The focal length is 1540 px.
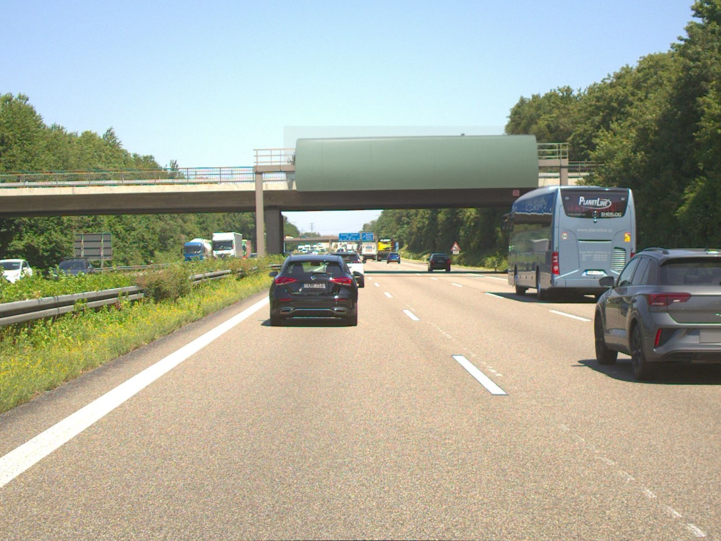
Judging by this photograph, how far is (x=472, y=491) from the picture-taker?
986cm

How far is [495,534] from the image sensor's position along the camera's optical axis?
8.42 m

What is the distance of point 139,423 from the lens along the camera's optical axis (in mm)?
13671

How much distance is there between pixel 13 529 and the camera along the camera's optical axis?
8477 mm

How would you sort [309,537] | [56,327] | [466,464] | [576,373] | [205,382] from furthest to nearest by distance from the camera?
[56,327] > [576,373] > [205,382] > [466,464] > [309,537]

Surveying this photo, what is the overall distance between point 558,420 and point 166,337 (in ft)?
42.2

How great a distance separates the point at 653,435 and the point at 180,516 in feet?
17.5

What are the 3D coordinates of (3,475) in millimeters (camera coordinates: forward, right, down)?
(10502, -2430, 1384)

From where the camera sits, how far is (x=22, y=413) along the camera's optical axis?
14.6 m

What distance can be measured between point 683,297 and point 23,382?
695cm

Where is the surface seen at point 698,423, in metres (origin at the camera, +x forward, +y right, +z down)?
(13.88, 3.04, 1.37)

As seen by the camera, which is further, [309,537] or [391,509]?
[391,509]

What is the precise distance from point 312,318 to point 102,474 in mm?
18753

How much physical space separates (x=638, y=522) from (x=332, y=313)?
2041 cm

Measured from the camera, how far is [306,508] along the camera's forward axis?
923 centimetres

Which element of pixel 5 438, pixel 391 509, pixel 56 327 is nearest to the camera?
pixel 391 509

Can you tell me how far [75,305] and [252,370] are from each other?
24.9ft

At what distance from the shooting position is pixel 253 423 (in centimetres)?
1370

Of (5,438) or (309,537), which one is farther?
(5,438)

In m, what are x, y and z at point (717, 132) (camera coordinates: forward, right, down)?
(67.44, 15.58, -5.99)

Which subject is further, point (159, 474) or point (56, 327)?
point (56, 327)

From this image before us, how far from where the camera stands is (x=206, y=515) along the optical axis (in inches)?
354

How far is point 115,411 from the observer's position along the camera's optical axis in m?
14.6
